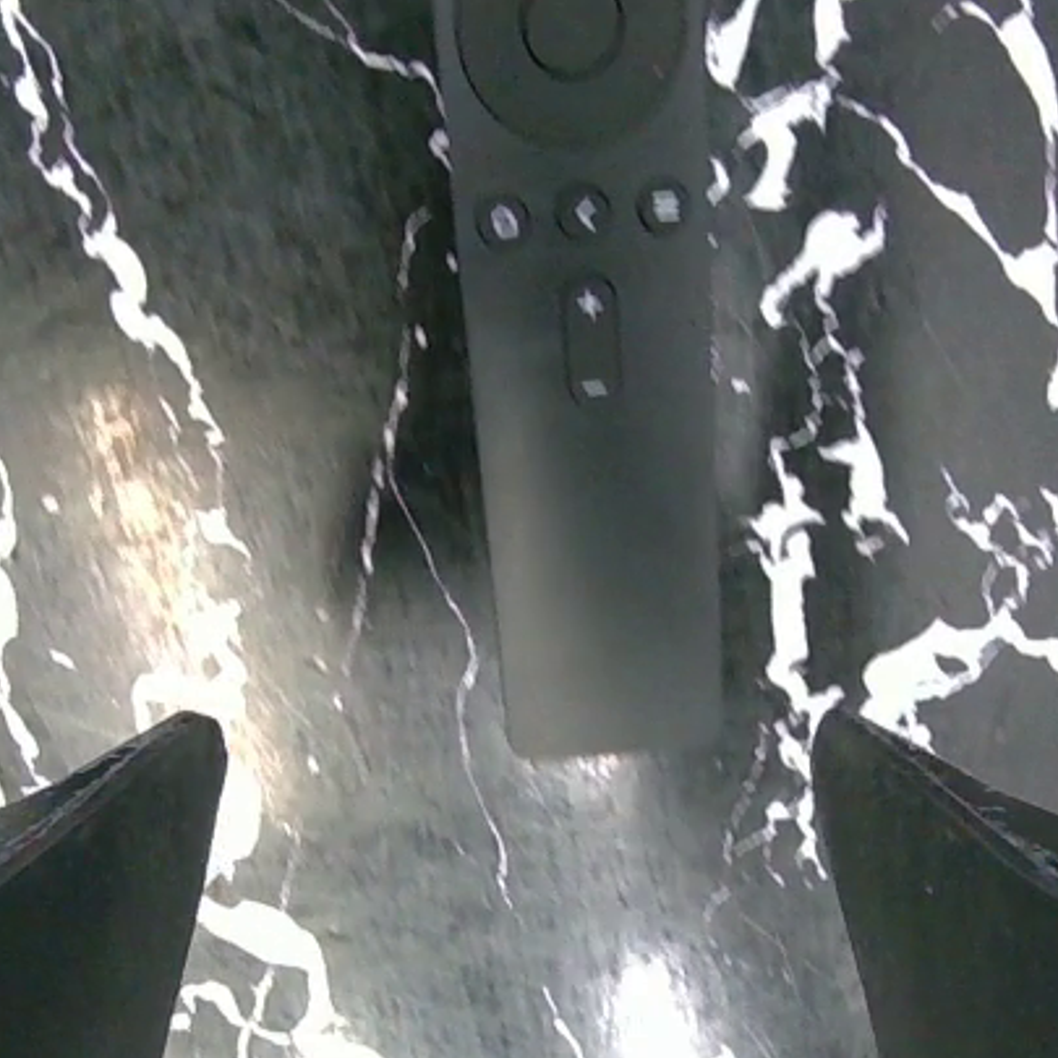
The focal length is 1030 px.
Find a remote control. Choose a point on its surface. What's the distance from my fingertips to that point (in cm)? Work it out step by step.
Where the fingertips would meet: pixel (520, 743), depth ~ 14.9 cm
Remote control: pixel (570, 69), depth ~ 14.4 cm
Ahead = object depth - fingertip depth = 14.4 - 14.9 = -0.5 cm
Right of the fingertips ~ 0.7 cm
Down from the fingertips ~ -9.6 cm
Distance = sqrt(ahead**2 + right**2 + down**2) = sqrt((-0.5)**2 + 0.7**2 + (-9.6)**2) = 9.6 cm
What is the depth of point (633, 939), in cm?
21.2
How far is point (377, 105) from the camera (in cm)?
15.7
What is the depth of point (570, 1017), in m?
0.219
